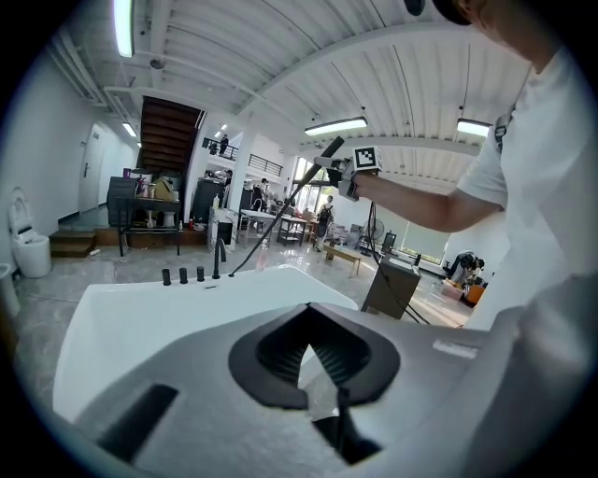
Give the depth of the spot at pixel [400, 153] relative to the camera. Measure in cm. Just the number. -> 257.3
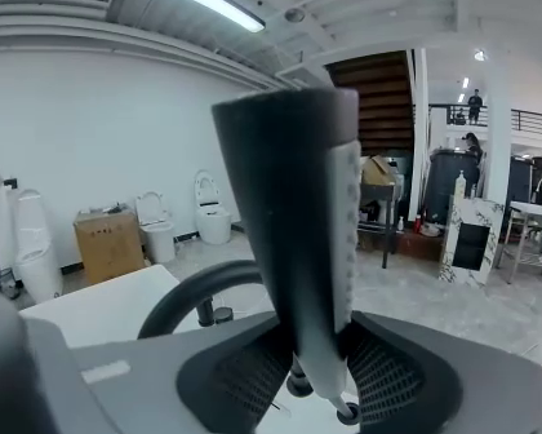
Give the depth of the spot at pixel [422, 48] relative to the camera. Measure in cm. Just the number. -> 150.7
